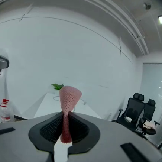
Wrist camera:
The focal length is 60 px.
I'd like to know which is nearer the camera: pixel x=110, y=102 or the cloth at x=68, y=98. Tell me briefly.
Answer:
The cloth at x=68, y=98 is in front.
I want to know how far pixel x=83, y=90 is from the camera. No need to be exact. Tell me briefly.
Answer:
I'd say 1040 mm.
Estimate the true distance between the cloth at x=68, y=98 and pixel x=68, y=62. No need to be exact. Tell me briefly.
Answer:
Just about 849 mm.
Say which is nearer to the lens: pixel x=75, y=94 or pixel x=21, y=57. Tell me briefly.
Answer:
That would be pixel x=75, y=94.
Which is the more distant of pixel x=108, y=68 and pixel x=107, y=112? Tell me briefly.
Answer:
The farther one is pixel x=107, y=112.
what is distance between pixel x=83, y=90 and pixel x=110, y=102
No need to be exact. Tell me briefly.
Answer:
Around 912 mm.
Estimate the camera's range to pixel x=68, y=62. No need to be exact. Tell me briefly.
Answer:
Maybe 872 mm.
